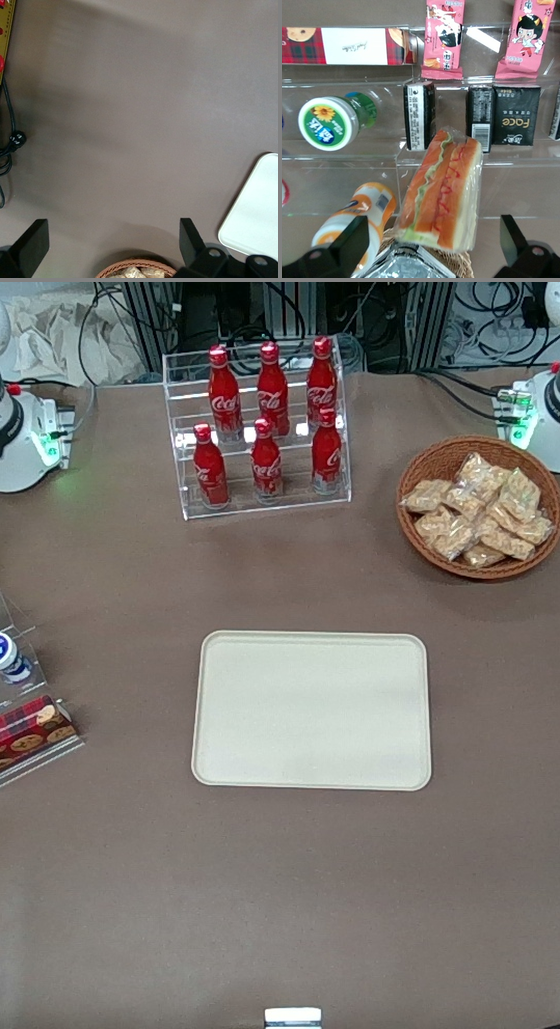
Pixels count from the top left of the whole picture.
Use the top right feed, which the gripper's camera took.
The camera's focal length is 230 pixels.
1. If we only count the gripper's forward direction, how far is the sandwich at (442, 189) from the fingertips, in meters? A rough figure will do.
0.03
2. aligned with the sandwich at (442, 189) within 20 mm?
Yes
